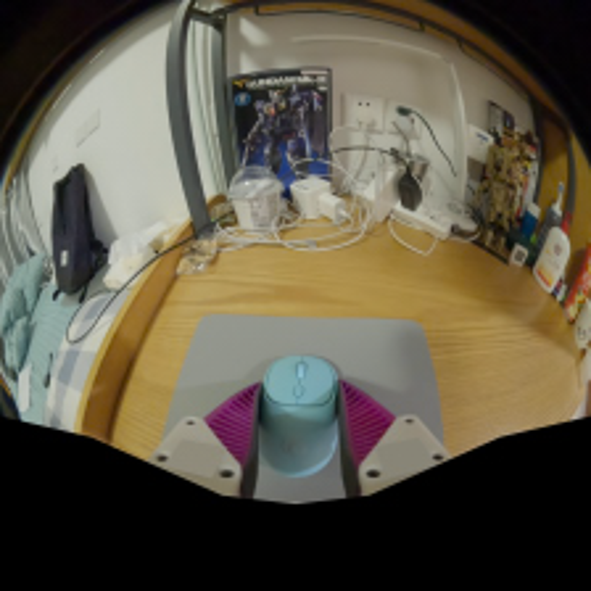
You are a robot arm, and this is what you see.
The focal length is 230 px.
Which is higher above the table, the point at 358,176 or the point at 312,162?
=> The point at 312,162
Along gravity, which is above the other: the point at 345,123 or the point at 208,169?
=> The point at 345,123
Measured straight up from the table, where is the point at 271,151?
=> 12.1 centimetres
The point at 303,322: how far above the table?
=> 0.0 centimetres
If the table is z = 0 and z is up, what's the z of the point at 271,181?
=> 8.7 centimetres
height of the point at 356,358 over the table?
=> 0.0 centimetres
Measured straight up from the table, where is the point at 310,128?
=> 16.7 centimetres
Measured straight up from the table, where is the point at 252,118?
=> 19.6 centimetres
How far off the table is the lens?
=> 20.9 centimetres
